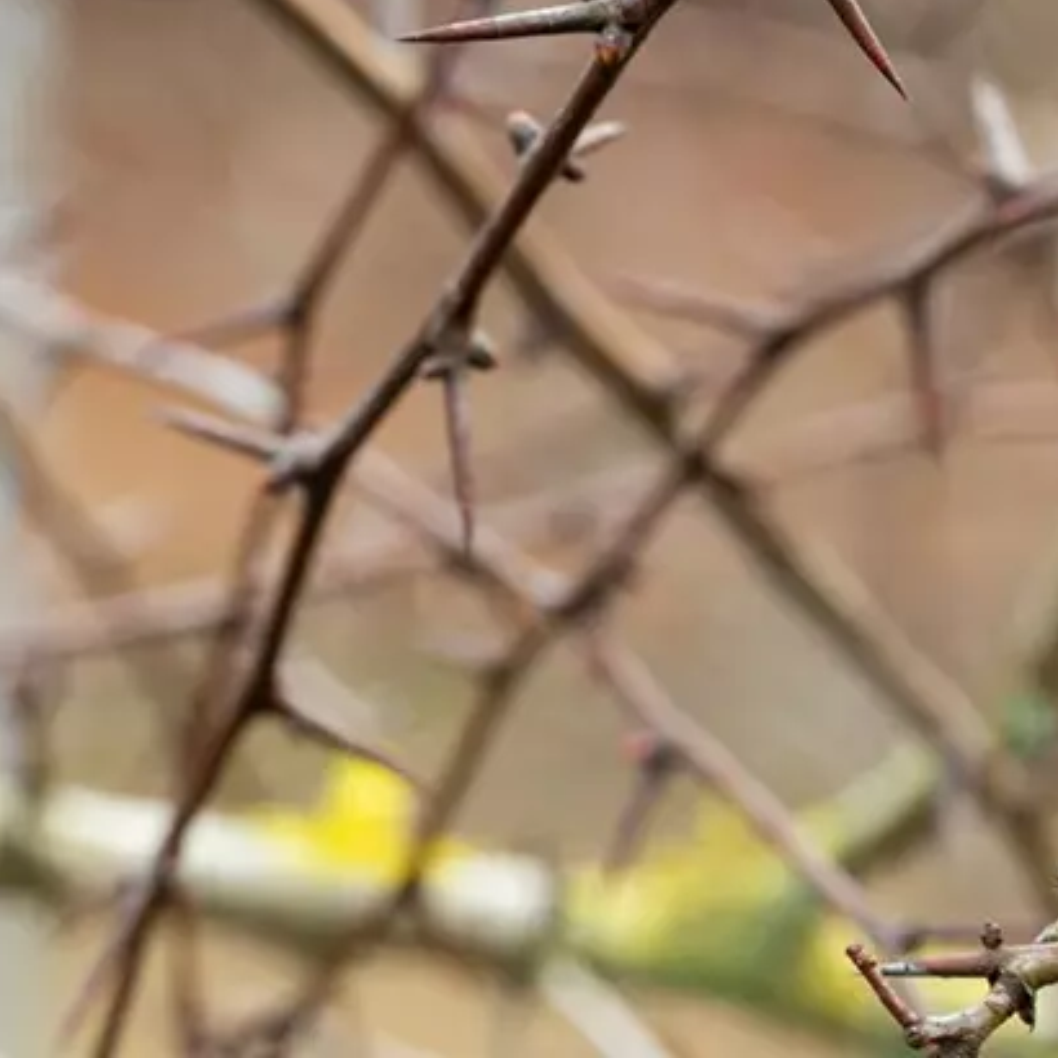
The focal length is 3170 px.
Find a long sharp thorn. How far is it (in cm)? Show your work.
Location: (514, 24)
Opposite edges: (398, 39), (605, 14)
Span in pixels = √((605 - 398)² + (39 - 14)²) = 209 px
Real span ≈ 1.6 cm
Depth = focal length × real span / span in pixels = 3170 × 1.6 / 209 = 24.3 cm
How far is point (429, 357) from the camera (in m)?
0.287
